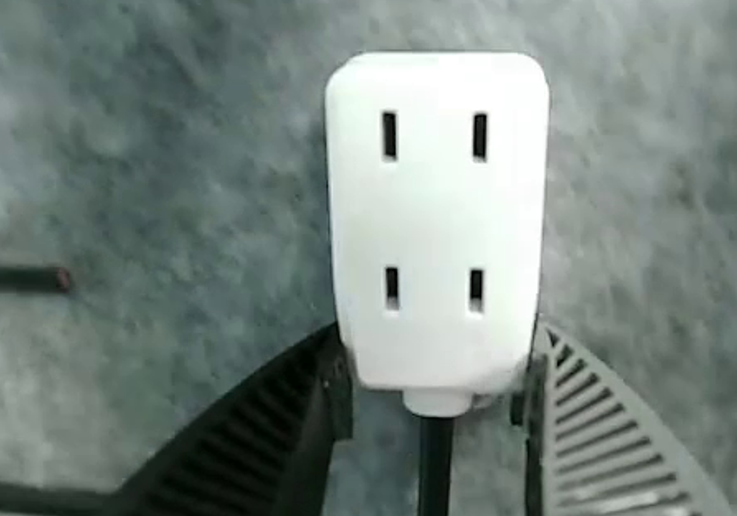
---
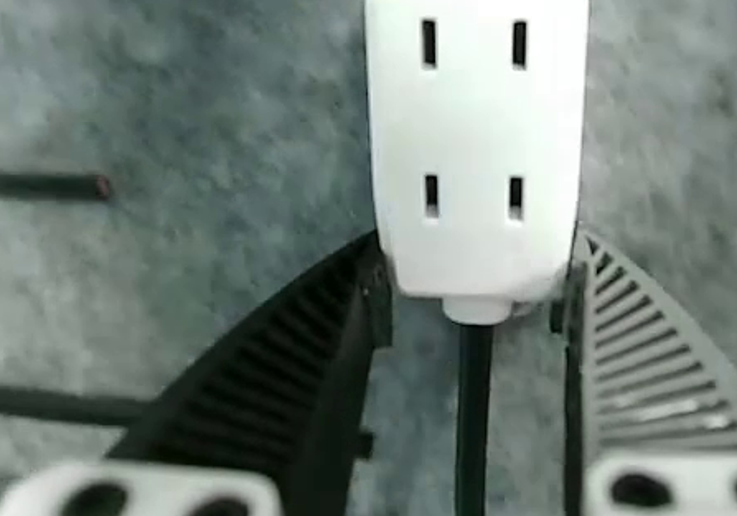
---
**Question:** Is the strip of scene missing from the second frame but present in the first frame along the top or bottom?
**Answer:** top

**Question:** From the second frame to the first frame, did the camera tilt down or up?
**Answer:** up

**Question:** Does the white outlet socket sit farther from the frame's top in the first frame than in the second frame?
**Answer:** yes

